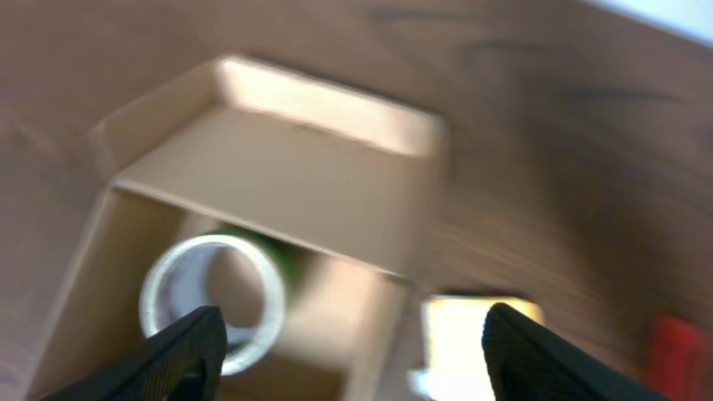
lateral offset of the box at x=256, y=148 from the gripper fingers?
[A] left 3 inches
[B] right 3 inches

A

Moving forward 20 inches along where it's aimed, does the hand stay short of the box?
[A] No
[B] Yes

A

Tell me the sideways offset of the tape roll relative to the end effector.
[A] right 5 inches
[B] left 5 inches

B

What's the forward offset of the tape roll from the fingertips along the tool axis?
[A] 3 inches
[B] 6 inches

B

